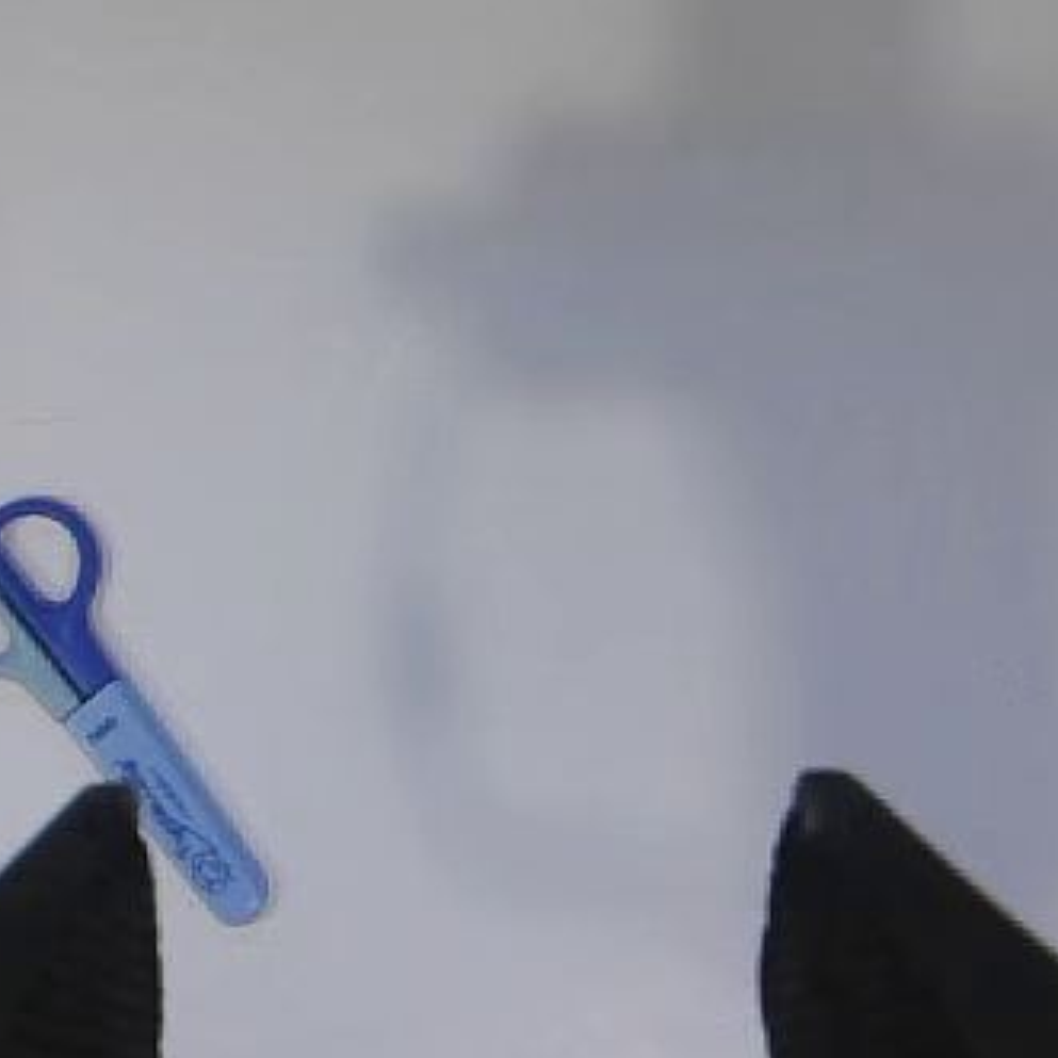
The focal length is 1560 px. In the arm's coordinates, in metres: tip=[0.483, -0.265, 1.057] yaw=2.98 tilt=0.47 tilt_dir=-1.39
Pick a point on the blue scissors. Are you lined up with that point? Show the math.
Blue scissors: at (75, 695)
Spot straight below the gripper: (610, 606)
Error right in the image ~ -0.135 m
Error up in the image ~ -0.023 m
Image right, in the arm's axes = (cos(yaw), sin(yaw)) = (cos(2.98), sin(2.98)) = (-0.987, 0.161)
Image up, in the arm's axes = (-sin(yaw), cos(yaw)) = (-0.161, -0.987)
Move = error right * image right + error up * image up = -0.135 * (-0.987, 0.161) + (-0.023) * (-0.161, -0.987) = (0.137, 0.001) m
Goal = tip + move = (0.483, -0.265) + (0.137, 0.001) = (0.620, -0.264) m
Length of the move = sqrt(0.137**2 + 0.001**2) = 0.137 m
Lined up (within 0.02 m)? 0.137 >= 0.02, so no
